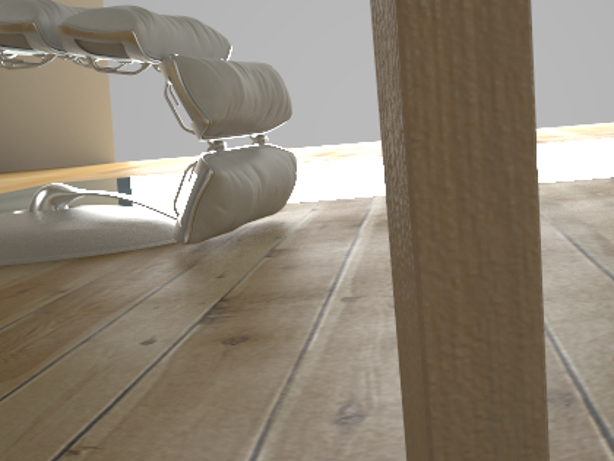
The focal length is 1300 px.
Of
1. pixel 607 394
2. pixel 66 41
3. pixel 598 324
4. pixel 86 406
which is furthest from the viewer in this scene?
pixel 66 41

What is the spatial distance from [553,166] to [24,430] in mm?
2783

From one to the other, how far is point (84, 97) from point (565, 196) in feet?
19.6

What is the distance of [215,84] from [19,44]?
1.10 ft

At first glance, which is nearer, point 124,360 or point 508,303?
point 508,303

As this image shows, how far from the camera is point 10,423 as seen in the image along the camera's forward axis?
0.92 m

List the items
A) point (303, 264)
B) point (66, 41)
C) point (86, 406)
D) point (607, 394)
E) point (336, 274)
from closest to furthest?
point (607, 394)
point (86, 406)
point (336, 274)
point (303, 264)
point (66, 41)

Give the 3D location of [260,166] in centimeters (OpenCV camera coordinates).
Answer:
(-8, -11, 223)

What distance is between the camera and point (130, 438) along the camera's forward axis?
0.84 meters

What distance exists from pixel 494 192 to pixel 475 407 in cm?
5

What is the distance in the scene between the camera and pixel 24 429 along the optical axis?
90 cm

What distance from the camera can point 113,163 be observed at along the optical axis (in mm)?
8067

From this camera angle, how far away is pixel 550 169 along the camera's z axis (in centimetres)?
339

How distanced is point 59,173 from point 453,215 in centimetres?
668

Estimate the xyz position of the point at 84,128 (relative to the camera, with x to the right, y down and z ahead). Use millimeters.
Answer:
(-1370, -637, 8094)

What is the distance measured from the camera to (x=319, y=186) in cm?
350

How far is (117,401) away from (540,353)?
2.27 ft

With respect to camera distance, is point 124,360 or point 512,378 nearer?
point 512,378

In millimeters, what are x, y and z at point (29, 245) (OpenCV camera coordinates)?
(-435, 20, 2098)

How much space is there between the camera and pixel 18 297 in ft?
5.36

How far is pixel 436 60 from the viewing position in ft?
0.93

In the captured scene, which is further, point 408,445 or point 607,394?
point 607,394

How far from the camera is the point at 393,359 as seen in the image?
1.02m
